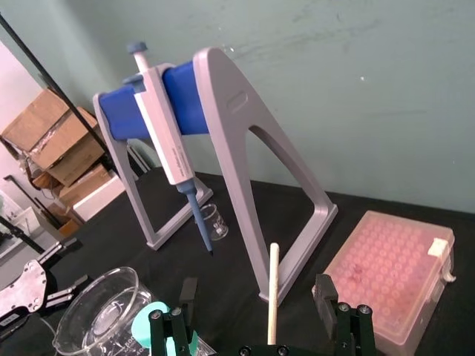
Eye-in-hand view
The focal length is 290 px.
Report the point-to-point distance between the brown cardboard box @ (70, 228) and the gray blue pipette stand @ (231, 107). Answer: Approximately 216.4 cm
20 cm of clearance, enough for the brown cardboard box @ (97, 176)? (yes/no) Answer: Yes
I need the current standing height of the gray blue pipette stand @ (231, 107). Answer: Approximately 26.7 cm
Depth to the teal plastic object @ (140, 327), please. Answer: Approximately 23.9 cm
